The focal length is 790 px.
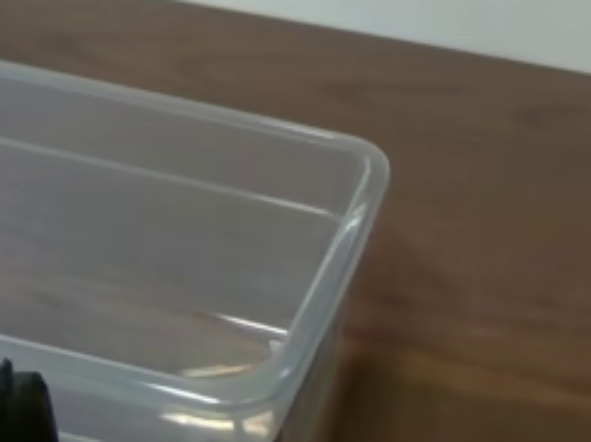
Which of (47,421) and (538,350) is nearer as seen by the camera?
(47,421)

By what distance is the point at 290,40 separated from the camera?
0.592m

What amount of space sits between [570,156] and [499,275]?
0.136 meters

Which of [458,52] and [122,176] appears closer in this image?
[122,176]

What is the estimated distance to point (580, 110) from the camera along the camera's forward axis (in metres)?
0.526

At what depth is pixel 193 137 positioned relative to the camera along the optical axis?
31.3 cm

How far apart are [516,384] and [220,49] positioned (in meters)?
0.343

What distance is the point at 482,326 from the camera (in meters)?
0.354

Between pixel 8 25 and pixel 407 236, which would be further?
pixel 8 25

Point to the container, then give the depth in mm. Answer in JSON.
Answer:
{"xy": [37, 280], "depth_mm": 369}

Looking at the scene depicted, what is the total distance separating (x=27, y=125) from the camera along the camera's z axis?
33.5cm

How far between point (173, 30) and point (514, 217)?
0.303 metres

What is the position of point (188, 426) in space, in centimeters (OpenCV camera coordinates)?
(-2.5, 5.1, 21.0)

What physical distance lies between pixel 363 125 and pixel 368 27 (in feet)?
0.486

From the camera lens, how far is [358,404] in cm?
31.8

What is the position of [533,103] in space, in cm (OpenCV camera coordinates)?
(16.8, -8.3, 53.3)

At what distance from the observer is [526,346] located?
0.344 m

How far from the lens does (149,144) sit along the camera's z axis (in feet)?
1.058
